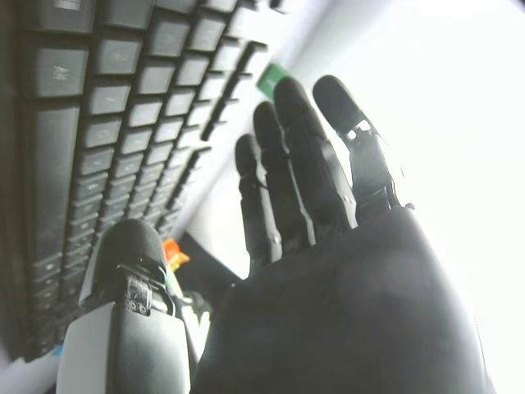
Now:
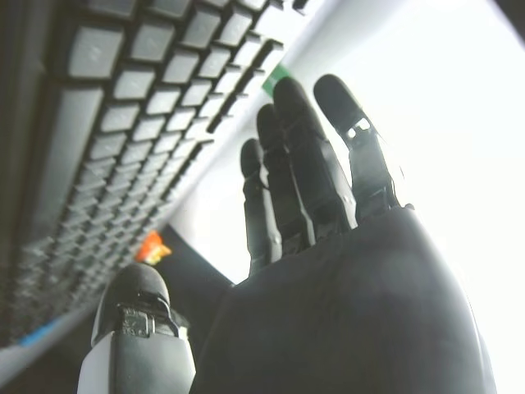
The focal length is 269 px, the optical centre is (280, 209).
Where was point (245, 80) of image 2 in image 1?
[232, 85]
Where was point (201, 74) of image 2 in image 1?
[180, 83]
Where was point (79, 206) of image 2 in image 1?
[81, 220]
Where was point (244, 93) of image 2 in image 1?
[234, 98]
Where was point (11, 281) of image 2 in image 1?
[29, 294]
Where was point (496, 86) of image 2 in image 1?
[510, 65]
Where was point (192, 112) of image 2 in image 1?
[179, 121]
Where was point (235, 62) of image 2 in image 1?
[215, 68]
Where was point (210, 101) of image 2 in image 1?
[197, 109]
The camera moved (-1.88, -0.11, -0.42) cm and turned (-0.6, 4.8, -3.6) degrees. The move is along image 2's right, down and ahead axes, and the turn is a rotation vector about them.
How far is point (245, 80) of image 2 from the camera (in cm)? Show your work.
In image 1: (232, 85)
Lens distortion: small
Corrected for the turn = (232, 85) rotated by (0.6, -4.8, 3.6) degrees = (216, 76)
Shift in x = 216 - 245 = -29 px
Pixels from centre = 216 - 280 = -64 px
Depth = (focal length * move right - pixels from centre * move ahead) / shift = (269 * (-1.88) - (-64) * (-0.42)) / (-29) = (-505.72 - 26.88) / (-29) = -532.6 / (-29) = 18.4 cm
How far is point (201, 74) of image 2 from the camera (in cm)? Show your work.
In image 1: (180, 83)
Lens distortion: small
Corrected for the turn = (180, 83) rotated by (0.6, -4.8, 3.6) degrees = (162, 68)
Shift in x = 162 - 201 = -39 px
Pixels from centre = 162 - 280 = -118 px
Depth = (focal length * move right - pixels from centre * move ahead) / shift = (269 * (-1.88) - (-118) * (-0.42)) / (-39) = (-505.72 - 49.56) / (-39) = -555.28 / (-39) = 14.2 cm
